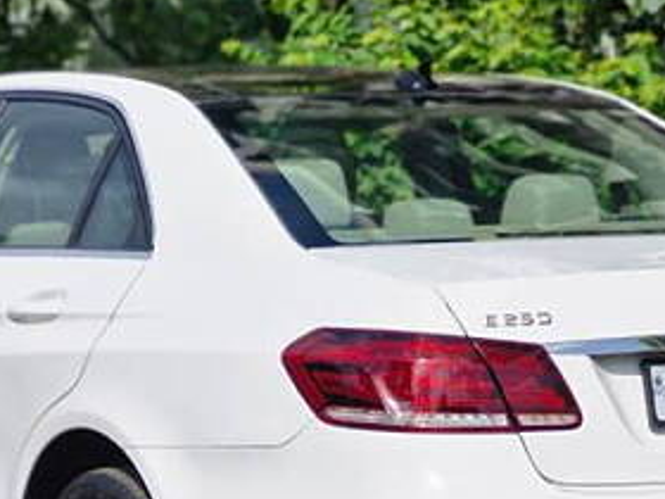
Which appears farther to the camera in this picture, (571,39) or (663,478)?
(571,39)

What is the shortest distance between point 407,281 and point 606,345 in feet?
1.40

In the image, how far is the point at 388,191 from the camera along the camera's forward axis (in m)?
7.10

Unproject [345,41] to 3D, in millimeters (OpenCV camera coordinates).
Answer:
(52, -834, 12491)

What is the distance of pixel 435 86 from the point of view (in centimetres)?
770

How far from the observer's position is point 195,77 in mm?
7680

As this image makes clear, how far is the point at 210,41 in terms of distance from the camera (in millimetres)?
16954

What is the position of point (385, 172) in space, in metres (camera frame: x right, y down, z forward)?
(0.12, -0.18, 7.21)

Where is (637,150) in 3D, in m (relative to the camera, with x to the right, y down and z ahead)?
(0.75, -0.24, 7.69)

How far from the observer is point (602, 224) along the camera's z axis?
7.13 m

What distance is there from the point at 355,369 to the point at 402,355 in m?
0.10

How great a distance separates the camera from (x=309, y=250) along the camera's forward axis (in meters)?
6.62

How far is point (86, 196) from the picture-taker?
24.1 feet

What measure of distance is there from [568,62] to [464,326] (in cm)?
627

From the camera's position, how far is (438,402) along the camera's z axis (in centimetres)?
622

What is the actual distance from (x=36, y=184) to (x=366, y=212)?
1.03 metres

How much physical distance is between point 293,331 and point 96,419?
2.25ft

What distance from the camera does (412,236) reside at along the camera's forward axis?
270 inches

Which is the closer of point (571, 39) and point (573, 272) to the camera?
point (573, 272)

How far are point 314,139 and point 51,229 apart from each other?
69cm
